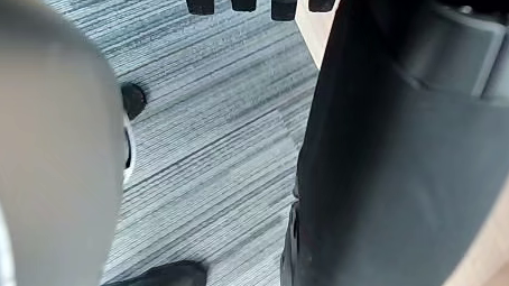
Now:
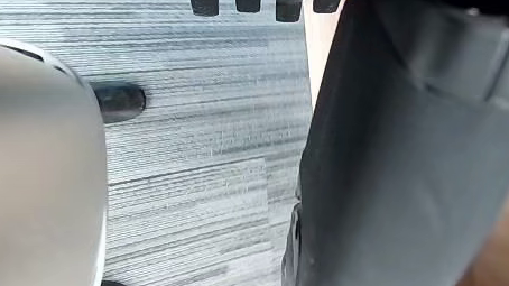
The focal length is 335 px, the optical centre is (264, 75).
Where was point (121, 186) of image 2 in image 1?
[155, 178]
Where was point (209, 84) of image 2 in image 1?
[198, 60]
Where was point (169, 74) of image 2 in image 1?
[158, 64]
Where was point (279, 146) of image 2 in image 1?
[288, 93]
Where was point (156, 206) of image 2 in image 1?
[193, 185]
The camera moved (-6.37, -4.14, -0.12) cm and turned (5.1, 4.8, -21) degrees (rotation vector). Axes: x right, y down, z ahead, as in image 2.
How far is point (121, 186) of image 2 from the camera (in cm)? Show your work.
Same point in image 1: (155, 178)
Lens distortion: small
With the camera's turn undone = (155, 178) rotated by (-5.1, -4.8, 21) degrees = (82, 161)
Parallax in x = 82 − 121 = -39 px
Pixels from centre = 82 − 264 = -182 px
Depth = (focal length × move right − pixels from centre × move ahead) / parallax = (335 × (-6.37) − (-182) × (-0.12)) / (-39) = (-2133.95 − 21.84) / (-39) = -2155.79 / (-39) = 55.3 cm
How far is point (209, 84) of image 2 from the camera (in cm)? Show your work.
Same point in image 1: (198, 60)
Lens distortion: small
With the camera's turn undone = (198, 60) rotated by (-5.1, -4.8, 21) degrees = (174, 61)
Parallax in x = 174 − 209 = -35 px
Pixels from centre = 174 − 264 = -90 px
Depth = (focal length × move right − pixels from centre × move ahead) / parallax = (335 × (-6.37) − (-90) × (-0.12)) / (-35) = (-2133.95 − 10.8) / (-35) = -2144.75 / (-35) = 61.3 cm
